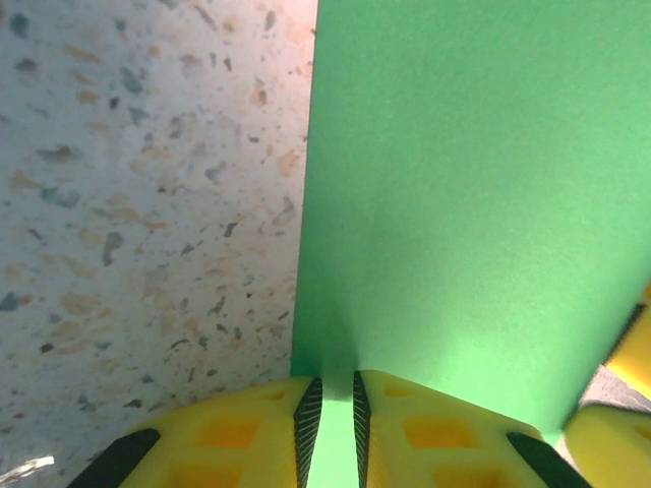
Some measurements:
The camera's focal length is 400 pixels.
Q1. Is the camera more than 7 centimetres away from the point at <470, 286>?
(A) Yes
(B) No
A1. A

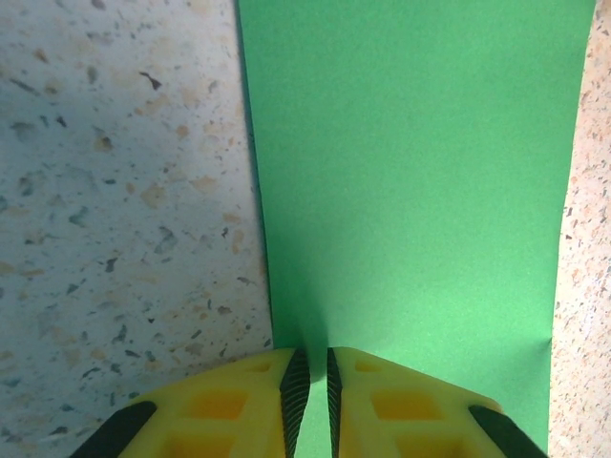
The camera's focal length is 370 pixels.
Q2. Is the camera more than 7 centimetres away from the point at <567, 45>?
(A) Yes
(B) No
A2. A

